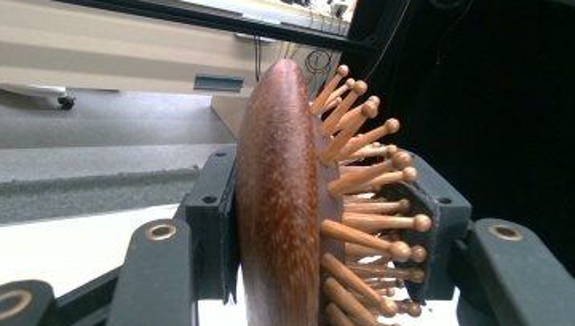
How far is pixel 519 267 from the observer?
6.4cm

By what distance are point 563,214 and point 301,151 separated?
4.087 ft

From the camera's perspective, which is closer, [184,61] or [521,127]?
[521,127]

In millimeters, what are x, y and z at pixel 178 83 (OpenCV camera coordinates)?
(-434, -313, 1348)

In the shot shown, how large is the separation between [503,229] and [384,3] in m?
1.322

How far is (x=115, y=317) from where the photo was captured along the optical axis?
5.2cm

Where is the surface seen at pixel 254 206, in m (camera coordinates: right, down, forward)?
(-0.007, 0.009, 0.073)

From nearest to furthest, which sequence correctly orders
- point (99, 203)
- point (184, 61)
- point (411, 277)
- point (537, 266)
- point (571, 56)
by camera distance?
point (537, 266) < point (411, 277) < point (571, 56) < point (99, 203) < point (184, 61)

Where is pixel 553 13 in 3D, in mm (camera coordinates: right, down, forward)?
(752, -424, 987)

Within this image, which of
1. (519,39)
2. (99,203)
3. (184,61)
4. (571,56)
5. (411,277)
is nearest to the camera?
(411,277)

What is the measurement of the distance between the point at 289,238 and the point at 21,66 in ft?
4.409

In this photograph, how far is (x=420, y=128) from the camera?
1408 millimetres

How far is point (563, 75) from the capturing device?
0.990 m

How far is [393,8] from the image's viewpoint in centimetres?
122.0

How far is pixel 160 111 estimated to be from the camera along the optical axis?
1857 millimetres

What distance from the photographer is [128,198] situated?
1.265 m

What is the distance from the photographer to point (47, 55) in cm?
107.5

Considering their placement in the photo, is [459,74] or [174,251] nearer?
[174,251]

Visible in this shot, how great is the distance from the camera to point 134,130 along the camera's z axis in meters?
1.642

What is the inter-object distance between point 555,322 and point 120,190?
4.614ft

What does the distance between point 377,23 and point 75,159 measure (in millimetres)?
1277

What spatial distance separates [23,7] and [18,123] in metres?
0.654

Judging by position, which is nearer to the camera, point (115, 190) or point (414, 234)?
point (414, 234)
